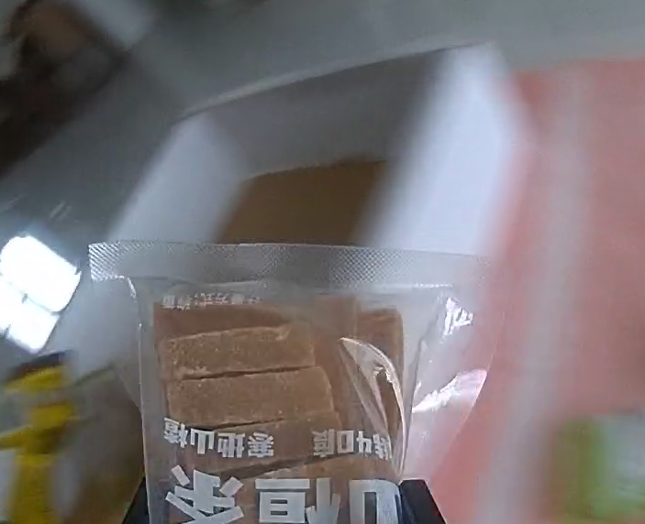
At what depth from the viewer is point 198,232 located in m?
0.56

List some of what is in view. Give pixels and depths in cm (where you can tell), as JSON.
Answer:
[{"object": "orange-striped cloth", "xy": [607, 290], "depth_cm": 30.3}, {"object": "white box", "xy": [433, 162], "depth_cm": 29.4}, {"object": "green packet", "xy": [621, 469], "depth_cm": 24.0}, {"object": "yellow packet", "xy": [38, 455]}]

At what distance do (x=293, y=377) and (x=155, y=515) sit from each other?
3.8 centimetres

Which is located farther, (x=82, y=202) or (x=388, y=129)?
(x=82, y=202)

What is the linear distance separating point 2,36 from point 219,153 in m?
4.58

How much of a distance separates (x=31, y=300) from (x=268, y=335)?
2.49 meters

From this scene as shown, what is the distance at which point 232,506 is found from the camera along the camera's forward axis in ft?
0.32

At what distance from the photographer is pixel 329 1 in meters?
2.28

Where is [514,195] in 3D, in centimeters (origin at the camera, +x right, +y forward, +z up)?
(12.8, 36.2, 4.7)

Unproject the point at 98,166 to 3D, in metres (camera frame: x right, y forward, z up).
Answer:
(-1.118, 2.692, 0.513)

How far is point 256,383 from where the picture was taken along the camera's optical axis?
0.11 metres

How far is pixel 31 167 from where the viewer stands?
11.919ft

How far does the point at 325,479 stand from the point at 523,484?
207 mm

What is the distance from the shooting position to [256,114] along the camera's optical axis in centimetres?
54.6

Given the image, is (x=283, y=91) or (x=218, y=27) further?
(x=218, y=27)

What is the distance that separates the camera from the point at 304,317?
0.386 ft

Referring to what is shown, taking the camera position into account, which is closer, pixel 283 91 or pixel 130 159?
pixel 283 91

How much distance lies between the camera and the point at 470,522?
0.27m
